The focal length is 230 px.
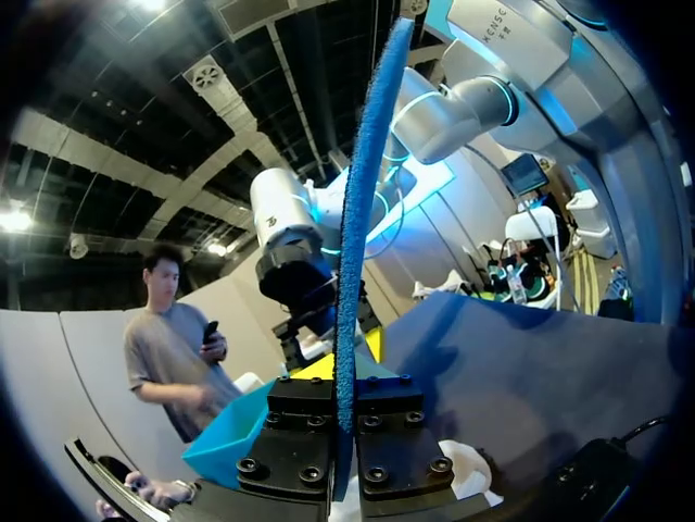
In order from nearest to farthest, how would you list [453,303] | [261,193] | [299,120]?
[261,193] < [453,303] < [299,120]

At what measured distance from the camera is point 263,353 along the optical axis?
96.72 inches

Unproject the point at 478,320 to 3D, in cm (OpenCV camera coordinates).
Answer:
(35.4, 14.4, 53.0)

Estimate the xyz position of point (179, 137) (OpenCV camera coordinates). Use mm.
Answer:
(-2964, -2292, 2814)

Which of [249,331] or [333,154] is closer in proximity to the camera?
[249,331]

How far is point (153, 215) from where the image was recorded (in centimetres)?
353.6

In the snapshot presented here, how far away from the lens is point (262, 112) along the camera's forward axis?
3.478 meters

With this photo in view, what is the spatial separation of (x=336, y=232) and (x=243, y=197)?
19.470ft

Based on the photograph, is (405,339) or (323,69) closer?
(405,339)

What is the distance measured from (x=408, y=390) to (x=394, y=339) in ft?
2.556

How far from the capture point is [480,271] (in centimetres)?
195.9

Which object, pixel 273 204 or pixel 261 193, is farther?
pixel 261 193

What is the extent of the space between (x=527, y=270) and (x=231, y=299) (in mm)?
2824

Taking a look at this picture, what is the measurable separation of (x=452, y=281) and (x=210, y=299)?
256.2 cm

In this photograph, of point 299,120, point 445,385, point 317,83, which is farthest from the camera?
point 299,120

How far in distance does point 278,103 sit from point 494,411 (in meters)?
4.898

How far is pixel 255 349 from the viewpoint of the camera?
2421 millimetres

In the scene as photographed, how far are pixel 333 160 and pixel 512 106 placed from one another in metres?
6.292

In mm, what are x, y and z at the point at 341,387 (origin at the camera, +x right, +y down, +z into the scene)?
(-2, 43, 73)

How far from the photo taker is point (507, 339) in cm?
37.0

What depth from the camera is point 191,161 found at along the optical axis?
342.5 centimetres

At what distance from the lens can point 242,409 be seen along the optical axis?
2.241 ft

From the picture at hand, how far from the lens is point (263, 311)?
2577 mm
